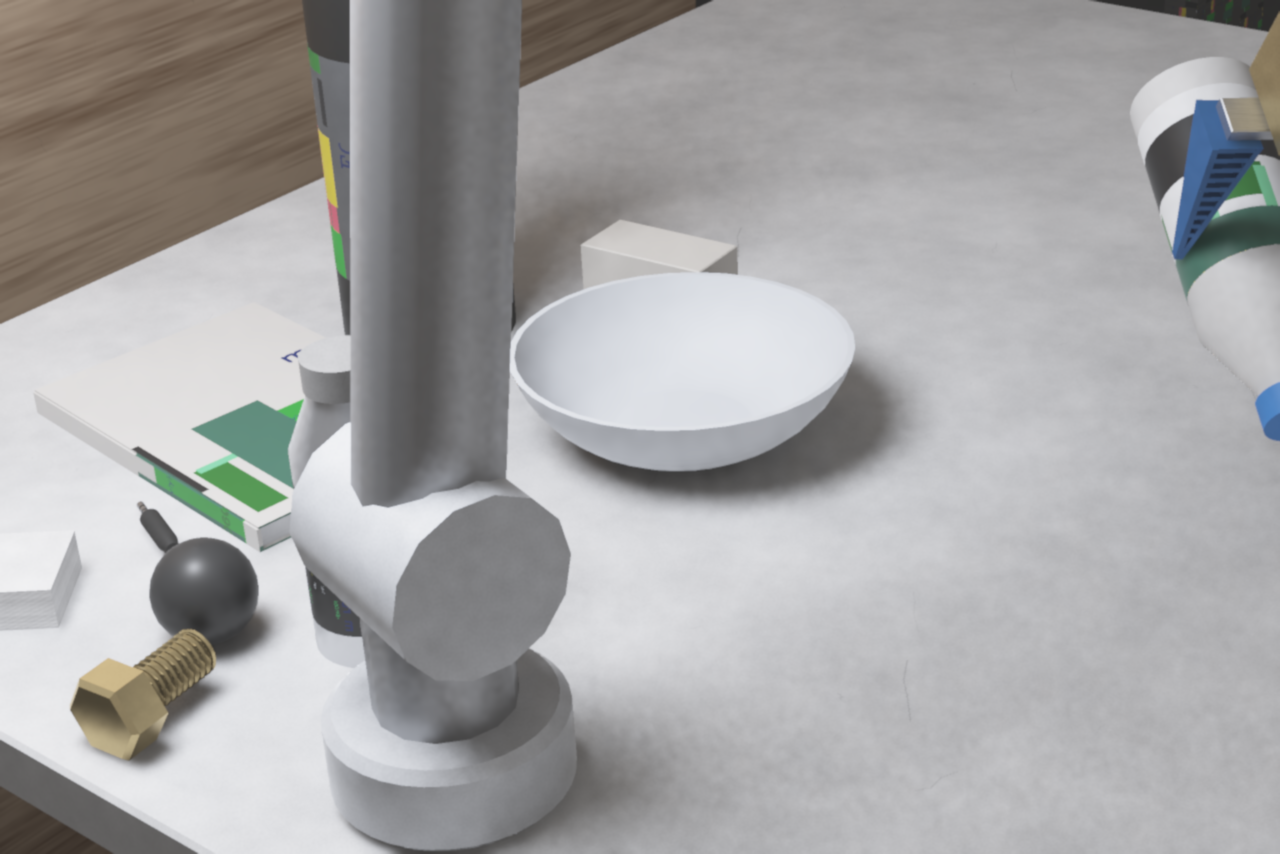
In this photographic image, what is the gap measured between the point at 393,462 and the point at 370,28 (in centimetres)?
14.0

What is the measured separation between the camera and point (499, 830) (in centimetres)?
73.5

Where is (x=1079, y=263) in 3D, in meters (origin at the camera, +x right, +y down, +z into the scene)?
(0.231, -0.086, 1.127)

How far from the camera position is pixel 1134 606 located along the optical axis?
84.9 centimetres

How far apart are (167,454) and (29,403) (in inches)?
4.58

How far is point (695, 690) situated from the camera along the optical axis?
0.814m

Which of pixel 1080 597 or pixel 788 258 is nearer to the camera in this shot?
pixel 1080 597

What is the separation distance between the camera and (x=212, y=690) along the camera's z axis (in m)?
0.829

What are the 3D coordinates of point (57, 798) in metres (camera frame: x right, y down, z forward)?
(-0.217, 0.139, 0.801)

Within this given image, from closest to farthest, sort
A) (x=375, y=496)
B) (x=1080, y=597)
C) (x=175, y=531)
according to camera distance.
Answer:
(x=375, y=496)
(x=1080, y=597)
(x=175, y=531)

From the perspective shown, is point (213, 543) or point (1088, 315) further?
point (1088, 315)

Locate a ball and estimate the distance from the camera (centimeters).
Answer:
(204, 589), 83.0 centimeters

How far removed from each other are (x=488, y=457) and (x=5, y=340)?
0.502 m

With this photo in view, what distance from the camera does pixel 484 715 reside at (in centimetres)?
73.6

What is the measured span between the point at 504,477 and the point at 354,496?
50 mm

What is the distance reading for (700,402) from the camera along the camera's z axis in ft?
3.297

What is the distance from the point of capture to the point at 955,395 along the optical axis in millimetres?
1008

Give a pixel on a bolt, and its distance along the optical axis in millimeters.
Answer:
(138, 694), 784 millimeters

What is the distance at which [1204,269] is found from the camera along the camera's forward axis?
2.959 feet
